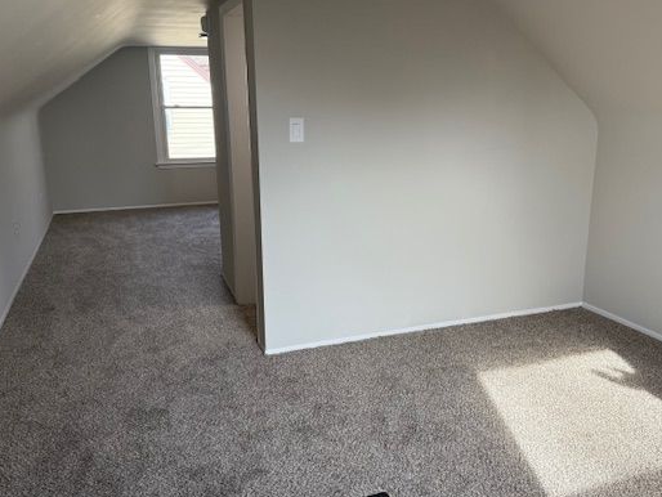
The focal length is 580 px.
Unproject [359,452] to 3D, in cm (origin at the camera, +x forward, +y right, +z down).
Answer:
(221, 11, 77)

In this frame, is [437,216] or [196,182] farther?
[196,182]

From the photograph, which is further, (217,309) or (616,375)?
(217,309)

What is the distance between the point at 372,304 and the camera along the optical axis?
3.21m

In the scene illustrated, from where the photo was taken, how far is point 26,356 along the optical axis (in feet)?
10.1

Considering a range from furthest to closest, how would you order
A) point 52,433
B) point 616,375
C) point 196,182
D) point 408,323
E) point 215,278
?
point 196,182, point 215,278, point 408,323, point 616,375, point 52,433

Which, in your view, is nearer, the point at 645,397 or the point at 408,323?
the point at 645,397

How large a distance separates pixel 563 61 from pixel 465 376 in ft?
5.70

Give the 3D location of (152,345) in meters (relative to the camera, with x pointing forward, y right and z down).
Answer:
(3.19, -0.97, 0.53)

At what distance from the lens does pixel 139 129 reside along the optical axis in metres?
7.06

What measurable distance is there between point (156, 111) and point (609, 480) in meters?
6.40

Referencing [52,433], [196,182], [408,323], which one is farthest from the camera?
[196,182]

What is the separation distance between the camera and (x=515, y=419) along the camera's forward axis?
2.43 metres

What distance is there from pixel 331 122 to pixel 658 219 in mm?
1827

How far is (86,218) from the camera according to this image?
21.8 ft

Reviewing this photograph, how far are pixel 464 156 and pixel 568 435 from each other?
1535mm

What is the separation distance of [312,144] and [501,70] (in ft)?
3.70

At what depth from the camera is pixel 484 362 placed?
2944mm

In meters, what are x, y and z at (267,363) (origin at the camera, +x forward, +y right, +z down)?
(2.95, -0.32, 0.58)

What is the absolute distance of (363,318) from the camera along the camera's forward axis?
3.21 metres

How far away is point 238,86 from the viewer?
3.42 metres

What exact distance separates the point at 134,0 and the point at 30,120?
9.35ft

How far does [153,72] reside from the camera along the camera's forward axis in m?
6.96
